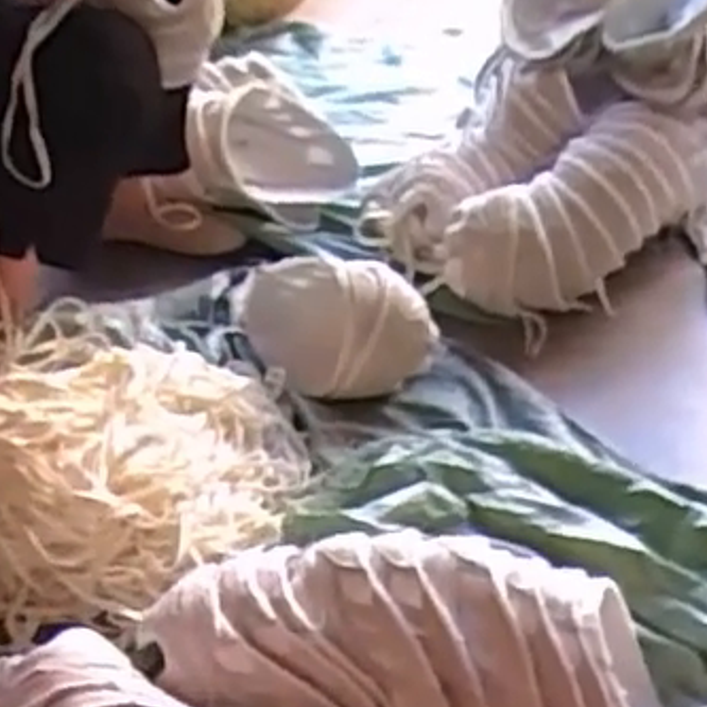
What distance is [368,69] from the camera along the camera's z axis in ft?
6.850

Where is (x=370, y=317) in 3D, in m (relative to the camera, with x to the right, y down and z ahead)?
(0.019, -0.040, 1.377)

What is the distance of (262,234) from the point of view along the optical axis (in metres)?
1.604

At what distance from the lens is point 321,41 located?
6.714 ft

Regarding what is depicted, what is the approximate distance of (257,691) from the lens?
3.235 ft

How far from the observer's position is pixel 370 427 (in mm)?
1355

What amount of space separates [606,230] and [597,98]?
0.742 ft

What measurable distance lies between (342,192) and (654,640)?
828 millimetres

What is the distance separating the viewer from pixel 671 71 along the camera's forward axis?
1544mm

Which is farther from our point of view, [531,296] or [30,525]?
[531,296]

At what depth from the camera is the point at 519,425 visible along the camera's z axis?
4.444 ft

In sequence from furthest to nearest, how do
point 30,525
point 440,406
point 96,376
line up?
point 440,406, point 96,376, point 30,525

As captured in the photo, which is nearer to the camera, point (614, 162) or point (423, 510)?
point (423, 510)

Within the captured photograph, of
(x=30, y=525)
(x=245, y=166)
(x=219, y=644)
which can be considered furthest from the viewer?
(x=245, y=166)

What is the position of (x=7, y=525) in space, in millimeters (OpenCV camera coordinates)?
(-300, 150, 1102)

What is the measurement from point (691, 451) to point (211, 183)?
684 mm

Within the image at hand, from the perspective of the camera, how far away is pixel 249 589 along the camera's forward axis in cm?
99.9

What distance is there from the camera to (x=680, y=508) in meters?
1.166

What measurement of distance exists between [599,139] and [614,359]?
0.283 metres

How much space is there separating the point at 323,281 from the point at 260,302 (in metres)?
0.102

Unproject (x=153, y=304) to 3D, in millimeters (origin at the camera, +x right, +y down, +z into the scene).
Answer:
(-233, -57, 1484)

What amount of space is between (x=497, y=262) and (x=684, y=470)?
34.4 centimetres

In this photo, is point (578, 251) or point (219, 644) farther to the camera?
point (578, 251)
